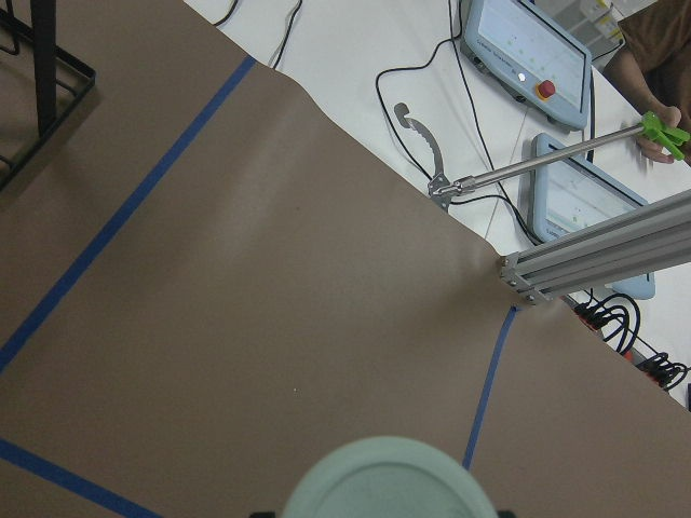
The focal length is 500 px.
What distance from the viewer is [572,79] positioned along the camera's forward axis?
3.174ft

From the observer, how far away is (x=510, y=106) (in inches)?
35.19

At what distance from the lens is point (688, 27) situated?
1.197m

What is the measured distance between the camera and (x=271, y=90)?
508 millimetres

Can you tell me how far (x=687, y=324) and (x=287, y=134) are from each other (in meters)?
0.901

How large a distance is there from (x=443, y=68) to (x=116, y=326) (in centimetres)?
67.4

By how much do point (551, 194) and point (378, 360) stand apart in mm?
511

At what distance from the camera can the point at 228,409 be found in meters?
0.401

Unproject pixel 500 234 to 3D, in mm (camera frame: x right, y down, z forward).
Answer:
(242, -41, 783)

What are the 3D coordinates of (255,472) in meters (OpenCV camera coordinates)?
(-0.072, 0.168, 0.398)

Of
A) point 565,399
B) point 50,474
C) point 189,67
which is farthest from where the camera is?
point 565,399

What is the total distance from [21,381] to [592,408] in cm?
59.8

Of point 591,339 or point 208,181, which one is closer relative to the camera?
point 208,181

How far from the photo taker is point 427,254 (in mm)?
549

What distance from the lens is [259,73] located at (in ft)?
1.665

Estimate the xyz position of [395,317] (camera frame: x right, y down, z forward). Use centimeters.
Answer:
(5.1, 5.7, 50.6)

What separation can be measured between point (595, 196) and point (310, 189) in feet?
2.051

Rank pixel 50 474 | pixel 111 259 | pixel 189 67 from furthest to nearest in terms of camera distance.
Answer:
1. pixel 189 67
2. pixel 111 259
3. pixel 50 474

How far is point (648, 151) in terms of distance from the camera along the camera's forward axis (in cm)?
106.8

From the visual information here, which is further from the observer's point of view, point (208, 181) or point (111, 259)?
point (208, 181)

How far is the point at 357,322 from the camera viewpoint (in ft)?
1.585

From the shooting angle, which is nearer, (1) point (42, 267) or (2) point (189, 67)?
(1) point (42, 267)

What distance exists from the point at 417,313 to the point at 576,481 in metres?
0.274
